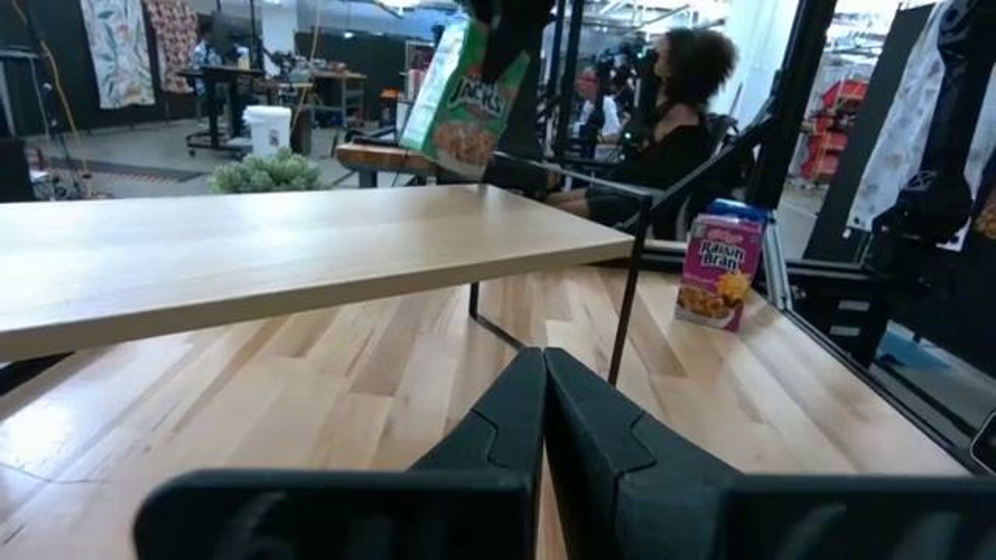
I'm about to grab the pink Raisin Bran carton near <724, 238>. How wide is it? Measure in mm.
Maybe 73 mm.

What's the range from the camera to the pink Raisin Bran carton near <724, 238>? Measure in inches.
It's roughly 22.3 in from the lens.

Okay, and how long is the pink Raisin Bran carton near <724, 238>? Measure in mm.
It comes to about 127 mm.

